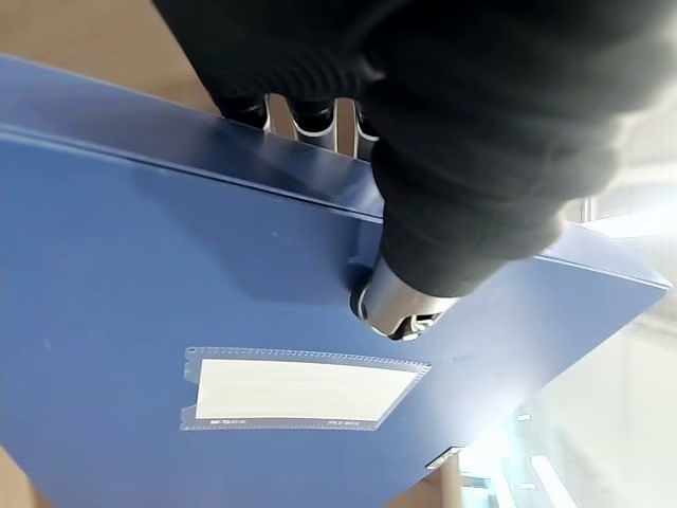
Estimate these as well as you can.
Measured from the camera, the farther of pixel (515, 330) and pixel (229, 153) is pixel (515, 330).
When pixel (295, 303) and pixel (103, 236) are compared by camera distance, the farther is pixel (295, 303).
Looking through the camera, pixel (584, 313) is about 14.2 cm away.
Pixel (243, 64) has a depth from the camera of 6.7 cm.
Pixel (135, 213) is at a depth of 8.4 cm.
